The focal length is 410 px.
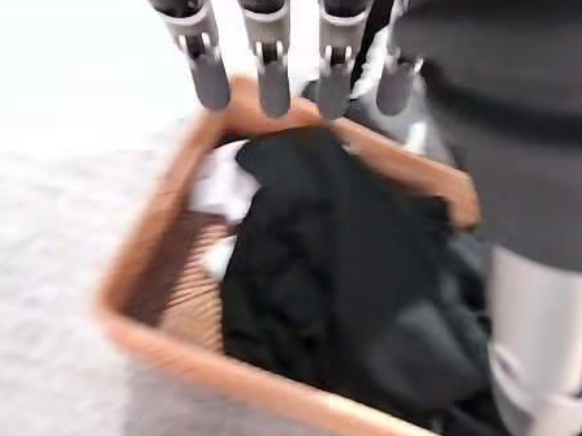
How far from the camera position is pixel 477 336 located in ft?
1.164

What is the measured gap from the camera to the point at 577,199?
66 millimetres

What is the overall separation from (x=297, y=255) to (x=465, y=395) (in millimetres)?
202

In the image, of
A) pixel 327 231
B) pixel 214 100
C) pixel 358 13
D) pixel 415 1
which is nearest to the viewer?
pixel 415 1

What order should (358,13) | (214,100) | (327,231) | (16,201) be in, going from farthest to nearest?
(16,201) → (327,231) → (214,100) → (358,13)

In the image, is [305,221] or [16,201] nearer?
[305,221]

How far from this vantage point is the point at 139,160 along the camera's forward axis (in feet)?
2.154

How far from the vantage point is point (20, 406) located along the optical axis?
459 millimetres

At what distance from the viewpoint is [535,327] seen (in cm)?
10.2

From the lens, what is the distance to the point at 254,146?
439 millimetres

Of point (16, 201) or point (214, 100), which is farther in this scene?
point (16, 201)

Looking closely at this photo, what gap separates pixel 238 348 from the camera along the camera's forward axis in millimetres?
402

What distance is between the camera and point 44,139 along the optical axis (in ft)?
2.080

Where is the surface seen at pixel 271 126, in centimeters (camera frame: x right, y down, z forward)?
(-2.1, -10.1, 45.4)

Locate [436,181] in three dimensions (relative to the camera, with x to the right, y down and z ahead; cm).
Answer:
(15.7, -3.9, 42.5)

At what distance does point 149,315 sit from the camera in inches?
16.49

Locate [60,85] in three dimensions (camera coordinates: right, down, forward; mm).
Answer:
(-374, -216, 694)

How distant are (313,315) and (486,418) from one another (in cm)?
18.5

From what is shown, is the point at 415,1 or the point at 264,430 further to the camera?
the point at 264,430

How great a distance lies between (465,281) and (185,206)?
0.307 m

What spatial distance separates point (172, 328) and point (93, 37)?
1.991ft

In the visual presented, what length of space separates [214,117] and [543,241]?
41.6 cm

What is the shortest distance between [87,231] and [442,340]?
18.92 inches
